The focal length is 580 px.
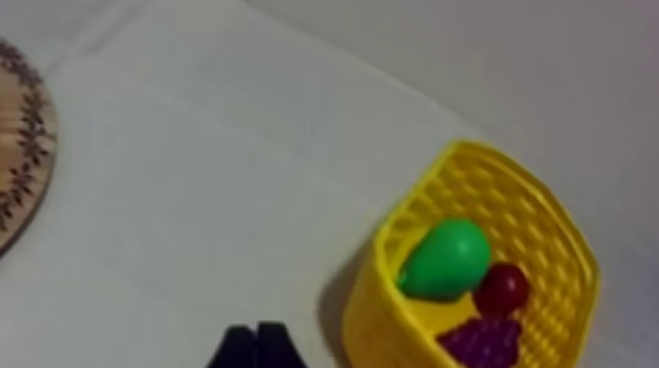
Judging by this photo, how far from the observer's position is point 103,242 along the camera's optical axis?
0.390 meters

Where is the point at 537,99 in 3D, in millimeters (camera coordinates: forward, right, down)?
(647, 245, -101)

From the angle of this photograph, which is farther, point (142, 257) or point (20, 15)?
point (20, 15)

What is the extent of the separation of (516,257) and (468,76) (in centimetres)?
23.2

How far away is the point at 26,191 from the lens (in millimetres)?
376

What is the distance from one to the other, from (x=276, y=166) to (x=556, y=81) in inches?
13.82

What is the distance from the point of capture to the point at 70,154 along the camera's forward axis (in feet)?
1.379

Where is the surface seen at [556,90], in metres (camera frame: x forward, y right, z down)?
(0.637, 0.267, -0.111)

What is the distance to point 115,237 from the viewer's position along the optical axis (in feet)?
1.303

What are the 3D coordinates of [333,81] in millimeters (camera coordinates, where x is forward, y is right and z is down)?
(610, 5, -109)

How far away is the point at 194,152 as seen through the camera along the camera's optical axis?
474 mm

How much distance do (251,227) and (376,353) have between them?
145 mm

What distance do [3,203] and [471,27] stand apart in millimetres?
499

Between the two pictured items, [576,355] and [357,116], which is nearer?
[576,355]

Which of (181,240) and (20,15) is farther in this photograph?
(20,15)

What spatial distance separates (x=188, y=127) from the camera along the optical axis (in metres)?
0.488

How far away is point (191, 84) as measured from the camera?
52.0cm

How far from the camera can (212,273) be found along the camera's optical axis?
415 millimetres

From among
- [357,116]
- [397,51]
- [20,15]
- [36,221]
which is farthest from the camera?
[397,51]

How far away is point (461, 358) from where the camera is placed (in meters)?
0.411

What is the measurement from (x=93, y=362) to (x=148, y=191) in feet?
0.477

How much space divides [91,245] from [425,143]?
0.363 m

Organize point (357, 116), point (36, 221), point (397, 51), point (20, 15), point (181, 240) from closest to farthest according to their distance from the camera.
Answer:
point (36, 221) < point (181, 240) < point (20, 15) < point (357, 116) < point (397, 51)
